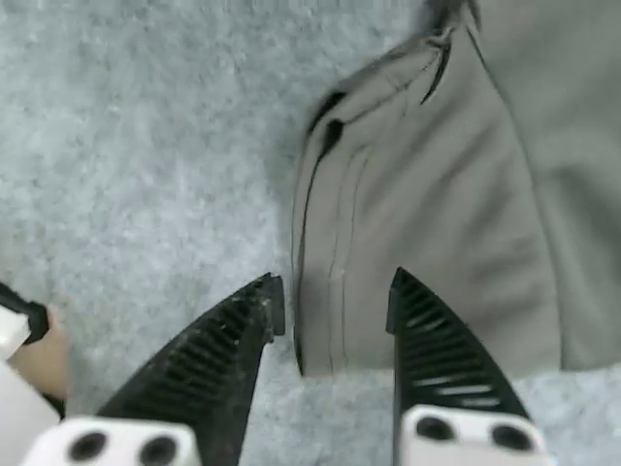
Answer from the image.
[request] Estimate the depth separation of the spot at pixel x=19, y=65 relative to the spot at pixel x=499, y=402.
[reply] 56 millimetres
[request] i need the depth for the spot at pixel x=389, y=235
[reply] 169 millimetres
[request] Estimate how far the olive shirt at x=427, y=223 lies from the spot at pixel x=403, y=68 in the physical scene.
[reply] 57 millimetres
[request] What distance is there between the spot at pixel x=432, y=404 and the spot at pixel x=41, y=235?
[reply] 147 millimetres
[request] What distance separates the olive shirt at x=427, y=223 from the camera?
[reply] 167 millimetres
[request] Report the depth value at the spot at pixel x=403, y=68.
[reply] 143 millimetres
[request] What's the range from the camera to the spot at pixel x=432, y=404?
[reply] 81 millimetres
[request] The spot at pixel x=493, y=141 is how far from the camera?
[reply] 154 millimetres
